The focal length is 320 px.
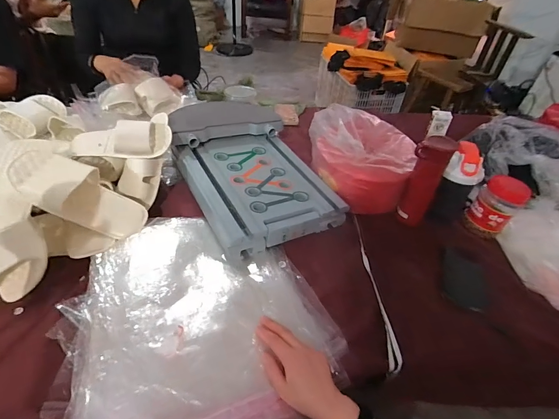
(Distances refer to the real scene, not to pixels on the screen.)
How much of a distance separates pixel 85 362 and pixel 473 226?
0.891m

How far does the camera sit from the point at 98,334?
0.496 metres

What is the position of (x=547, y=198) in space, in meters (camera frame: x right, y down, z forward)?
(0.815, -0.033, 0.958)

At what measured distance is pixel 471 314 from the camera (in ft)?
2.227

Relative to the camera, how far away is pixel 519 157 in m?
1.033

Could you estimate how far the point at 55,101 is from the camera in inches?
42.53

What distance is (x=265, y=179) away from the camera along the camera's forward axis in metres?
0.808

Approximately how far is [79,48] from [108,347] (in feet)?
4.253

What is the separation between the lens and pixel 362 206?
85.0 cm

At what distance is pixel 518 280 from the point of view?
0.731 meters

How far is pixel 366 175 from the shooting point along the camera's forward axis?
78.3 centimetres

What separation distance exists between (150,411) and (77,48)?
1419 millimetres

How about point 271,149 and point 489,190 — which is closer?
point 489,190

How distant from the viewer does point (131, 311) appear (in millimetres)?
521

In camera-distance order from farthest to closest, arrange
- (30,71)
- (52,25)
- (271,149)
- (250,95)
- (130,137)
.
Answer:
(52,25)
(30,71)
(250,95)
(271,149)
(130,137)

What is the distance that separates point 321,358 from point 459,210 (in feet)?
2.052

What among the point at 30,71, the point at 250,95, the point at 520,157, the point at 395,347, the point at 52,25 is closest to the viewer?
the point at 395,347

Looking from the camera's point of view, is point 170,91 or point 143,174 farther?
point 170,91

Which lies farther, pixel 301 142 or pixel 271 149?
pixel 301 142

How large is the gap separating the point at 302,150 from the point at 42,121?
806 millimetres

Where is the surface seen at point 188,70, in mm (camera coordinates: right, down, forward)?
(-409, -628, 1452)

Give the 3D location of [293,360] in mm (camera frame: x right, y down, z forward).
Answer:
(21, 231, 489)

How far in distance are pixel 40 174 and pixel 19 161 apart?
0.168 ft
